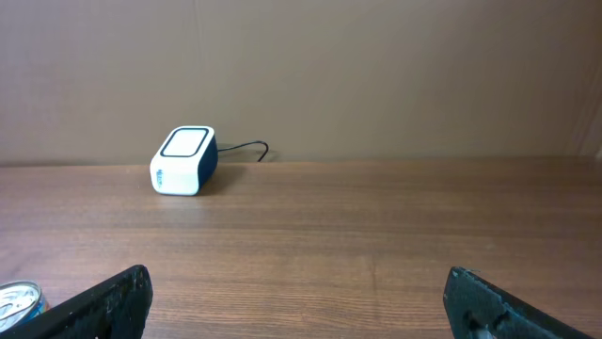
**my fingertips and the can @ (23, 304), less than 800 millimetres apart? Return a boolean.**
True

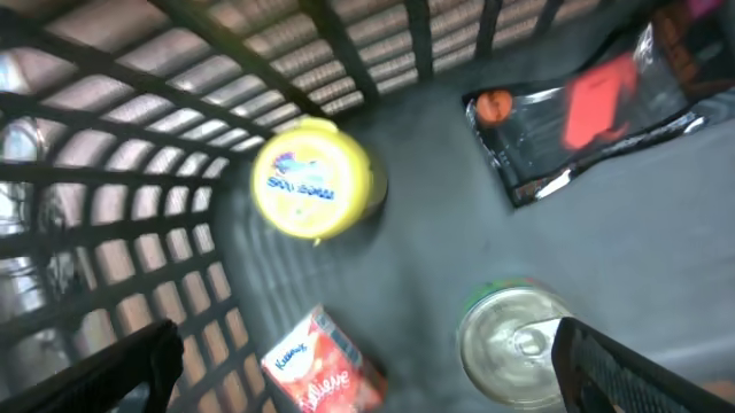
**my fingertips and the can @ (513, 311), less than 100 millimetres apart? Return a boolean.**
False

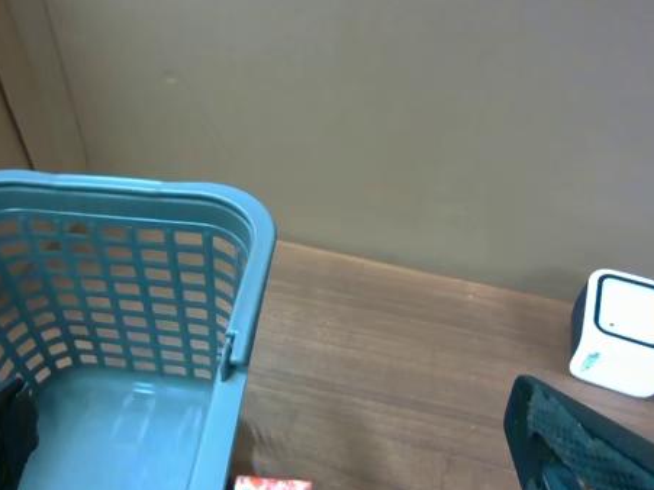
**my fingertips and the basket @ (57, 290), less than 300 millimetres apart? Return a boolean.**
False

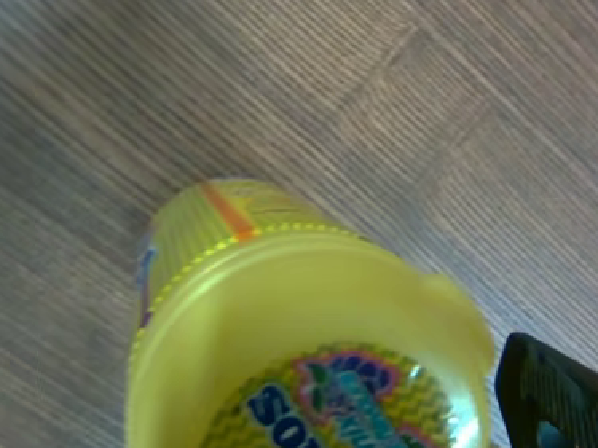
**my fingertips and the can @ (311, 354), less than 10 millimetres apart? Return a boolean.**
False

